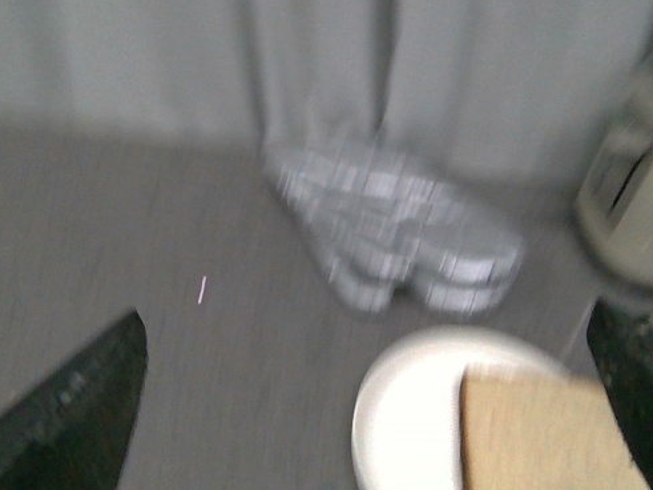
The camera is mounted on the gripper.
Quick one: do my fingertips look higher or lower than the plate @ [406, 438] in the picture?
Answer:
higher
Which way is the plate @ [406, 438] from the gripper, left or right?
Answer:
right
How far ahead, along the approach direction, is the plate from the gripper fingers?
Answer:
6.6in
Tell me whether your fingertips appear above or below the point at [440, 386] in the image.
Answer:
above
